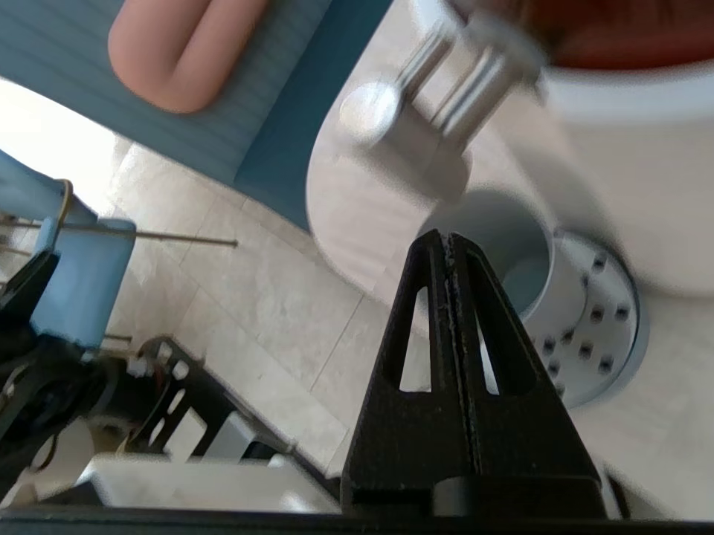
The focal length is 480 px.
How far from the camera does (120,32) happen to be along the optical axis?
0.949 metres

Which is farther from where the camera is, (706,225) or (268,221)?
(268,221)

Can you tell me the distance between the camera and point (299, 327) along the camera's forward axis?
159.4cm

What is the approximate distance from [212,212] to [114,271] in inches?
22.49

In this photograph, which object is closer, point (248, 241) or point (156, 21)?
point (156, 21)

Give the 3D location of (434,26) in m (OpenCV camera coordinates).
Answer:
(0.027, -0.083, 0.162)

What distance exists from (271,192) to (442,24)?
0.962m

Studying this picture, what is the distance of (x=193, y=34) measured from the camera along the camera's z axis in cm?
99.3

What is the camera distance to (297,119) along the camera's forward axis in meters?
1.100

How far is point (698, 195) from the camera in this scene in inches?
6.30

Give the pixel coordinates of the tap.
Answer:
(436, 119)

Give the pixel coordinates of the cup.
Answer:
[509,237]

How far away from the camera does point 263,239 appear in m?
1.838

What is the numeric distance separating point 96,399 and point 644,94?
0.681 metres

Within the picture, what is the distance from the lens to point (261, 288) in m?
1.768

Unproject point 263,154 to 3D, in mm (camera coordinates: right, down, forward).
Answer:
(-217, -266, 1147)

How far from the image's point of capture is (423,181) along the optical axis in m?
0.161

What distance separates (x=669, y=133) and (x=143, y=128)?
1.117 meters
